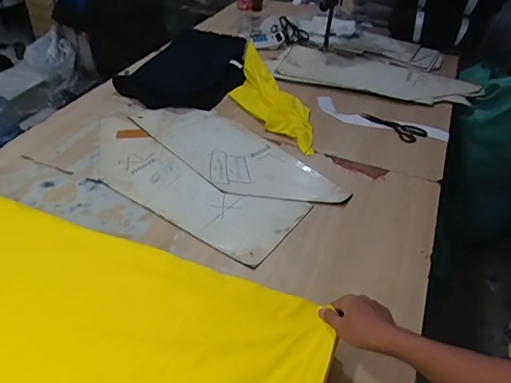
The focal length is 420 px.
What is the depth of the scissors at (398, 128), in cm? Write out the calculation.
Edges: (360, 116), (427, 132)
True size across the line of sight ≈ 22.2 cm
Apparent size = √((427 - 360)² + (132 - 116)²) = 69 px
Distance from the camera = focal length × true size / apparent size = 420 × 22.2 / 69 = 135.1 cm
